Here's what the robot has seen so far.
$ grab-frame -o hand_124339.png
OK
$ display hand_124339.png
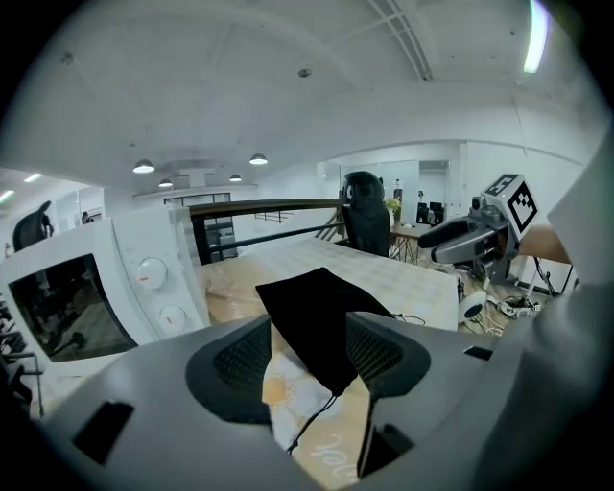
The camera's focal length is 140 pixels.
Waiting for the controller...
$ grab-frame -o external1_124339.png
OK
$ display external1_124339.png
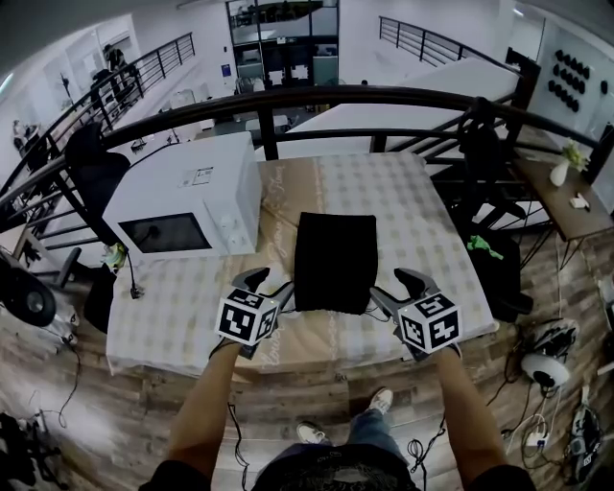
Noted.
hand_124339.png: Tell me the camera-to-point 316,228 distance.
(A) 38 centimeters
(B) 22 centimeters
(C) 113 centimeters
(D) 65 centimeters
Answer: (C)
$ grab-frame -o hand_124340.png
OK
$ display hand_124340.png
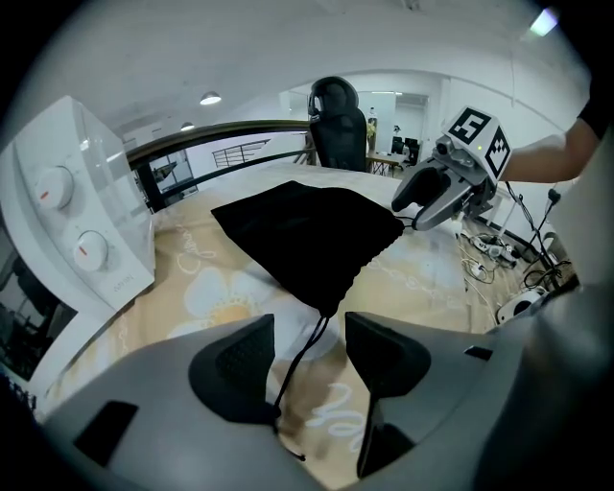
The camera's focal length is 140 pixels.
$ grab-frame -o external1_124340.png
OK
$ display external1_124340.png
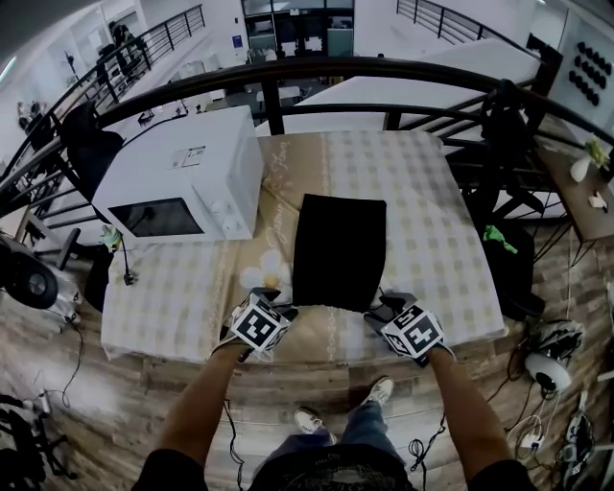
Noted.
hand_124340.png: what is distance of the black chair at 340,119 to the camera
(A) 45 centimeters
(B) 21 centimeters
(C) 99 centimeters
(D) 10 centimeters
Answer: (A)
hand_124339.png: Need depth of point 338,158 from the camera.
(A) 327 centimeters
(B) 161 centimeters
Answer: (A)
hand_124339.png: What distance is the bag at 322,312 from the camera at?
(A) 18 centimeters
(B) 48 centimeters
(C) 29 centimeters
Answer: (C)
